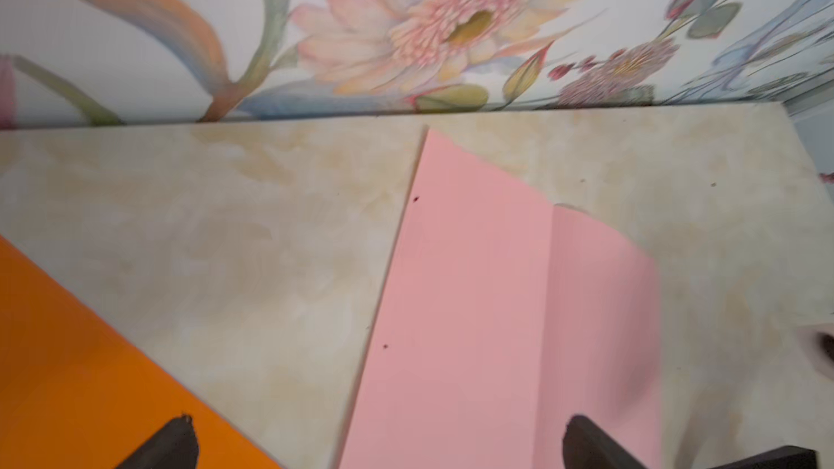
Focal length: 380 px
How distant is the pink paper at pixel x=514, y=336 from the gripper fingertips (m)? Roughly 0.140 m
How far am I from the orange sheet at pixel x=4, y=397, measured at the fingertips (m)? Roughly 0.127 m
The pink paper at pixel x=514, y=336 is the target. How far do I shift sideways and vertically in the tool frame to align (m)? 0.076 m to the right, 0.060 m down
